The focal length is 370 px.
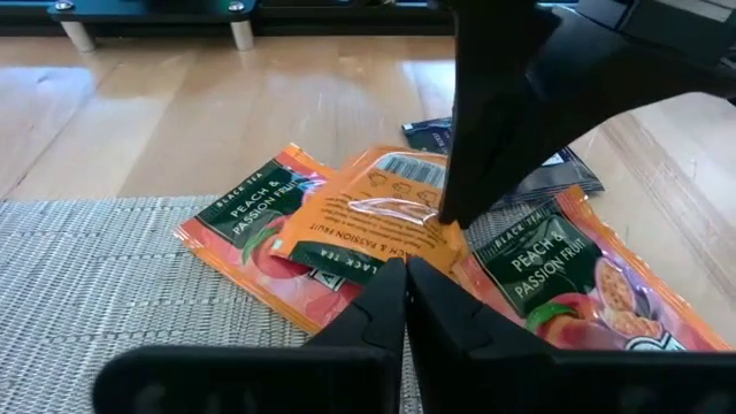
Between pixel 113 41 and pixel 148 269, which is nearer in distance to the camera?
pixel 148 269

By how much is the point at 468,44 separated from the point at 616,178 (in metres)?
0.118

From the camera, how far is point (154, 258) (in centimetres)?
13.9

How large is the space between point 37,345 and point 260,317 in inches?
2.73

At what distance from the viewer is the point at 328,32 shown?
0.850 feet

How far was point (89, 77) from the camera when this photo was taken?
8.77 inches

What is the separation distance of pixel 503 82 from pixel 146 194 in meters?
0.149

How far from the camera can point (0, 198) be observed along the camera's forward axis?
158mm

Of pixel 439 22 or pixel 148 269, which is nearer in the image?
pixel 148 269

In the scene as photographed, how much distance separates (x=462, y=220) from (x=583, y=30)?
6.5 cm

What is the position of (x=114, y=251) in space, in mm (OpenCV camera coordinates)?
(-98, 16, 141)

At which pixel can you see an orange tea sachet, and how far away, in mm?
(374, 213), 141 mm

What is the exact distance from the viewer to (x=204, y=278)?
5.25 inches

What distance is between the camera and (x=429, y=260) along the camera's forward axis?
125mm

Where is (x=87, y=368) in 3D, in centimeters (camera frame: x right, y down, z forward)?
(-8.6, 4.8, 11.2)

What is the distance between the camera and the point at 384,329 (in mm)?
64

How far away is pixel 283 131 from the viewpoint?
190 mm
